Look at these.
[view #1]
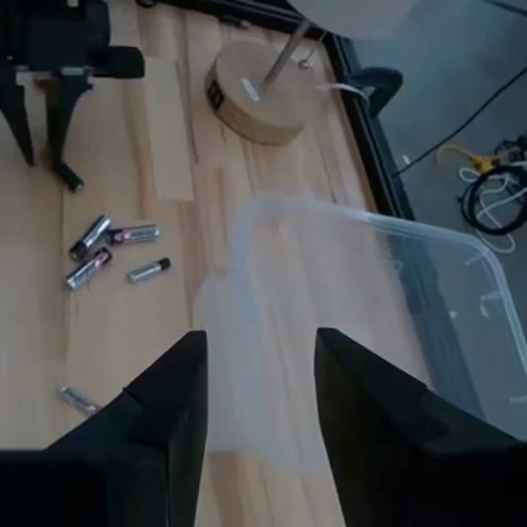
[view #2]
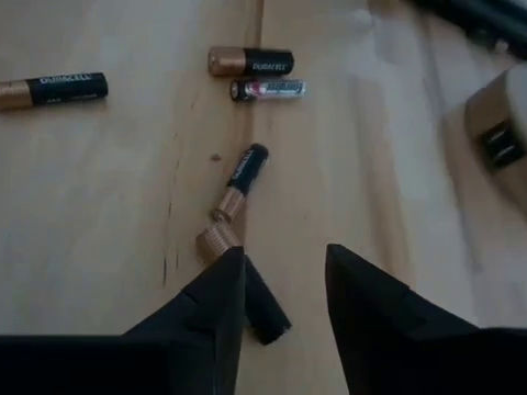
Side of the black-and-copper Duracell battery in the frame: left.
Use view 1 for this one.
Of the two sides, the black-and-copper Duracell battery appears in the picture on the left.
